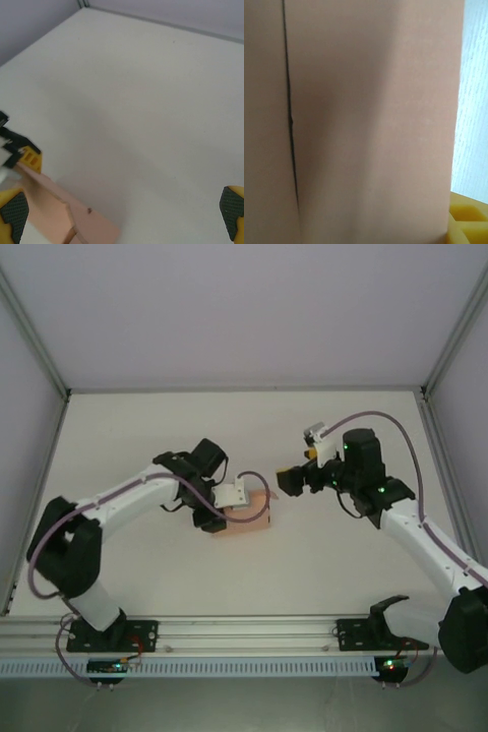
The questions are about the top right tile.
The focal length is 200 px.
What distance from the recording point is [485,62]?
0.509 feet

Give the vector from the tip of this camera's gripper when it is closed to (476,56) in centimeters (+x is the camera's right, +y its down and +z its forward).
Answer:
(8.5, -8.6, 6.2)

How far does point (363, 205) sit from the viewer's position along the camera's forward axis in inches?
2.05

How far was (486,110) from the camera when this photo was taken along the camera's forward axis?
16.0 centimetres

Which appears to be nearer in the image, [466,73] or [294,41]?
[294,41]

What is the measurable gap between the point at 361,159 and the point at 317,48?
0.093ft

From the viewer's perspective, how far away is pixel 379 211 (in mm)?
53

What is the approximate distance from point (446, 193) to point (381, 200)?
0.059ft

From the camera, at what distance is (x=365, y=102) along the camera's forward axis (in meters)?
0.05

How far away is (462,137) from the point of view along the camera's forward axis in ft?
0.54

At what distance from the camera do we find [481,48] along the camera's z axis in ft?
0.51

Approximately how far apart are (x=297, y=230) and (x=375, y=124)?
0.03 meters

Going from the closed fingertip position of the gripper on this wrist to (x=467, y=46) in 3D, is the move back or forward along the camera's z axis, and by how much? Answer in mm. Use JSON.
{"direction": "forward", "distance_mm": 61}

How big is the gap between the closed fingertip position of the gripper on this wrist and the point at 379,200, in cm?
4.3

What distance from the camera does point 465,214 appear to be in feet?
0.23

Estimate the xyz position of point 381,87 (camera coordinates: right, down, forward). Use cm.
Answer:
(0.4, -0.8, 4.7)

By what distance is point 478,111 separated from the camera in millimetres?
160

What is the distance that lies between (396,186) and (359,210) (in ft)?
0.04

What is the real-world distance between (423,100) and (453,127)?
0.036ft

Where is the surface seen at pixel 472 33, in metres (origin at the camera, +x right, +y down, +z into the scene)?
(0.083, -0.069, 0.153)

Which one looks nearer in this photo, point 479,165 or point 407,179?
point 407,179

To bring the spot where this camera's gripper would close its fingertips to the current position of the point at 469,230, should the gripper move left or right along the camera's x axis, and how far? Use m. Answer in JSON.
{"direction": "right", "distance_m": 0.028}

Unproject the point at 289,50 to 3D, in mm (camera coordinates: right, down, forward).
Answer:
(-17, -16, 44)

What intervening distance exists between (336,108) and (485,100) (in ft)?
0.50

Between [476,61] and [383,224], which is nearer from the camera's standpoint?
[383,224]
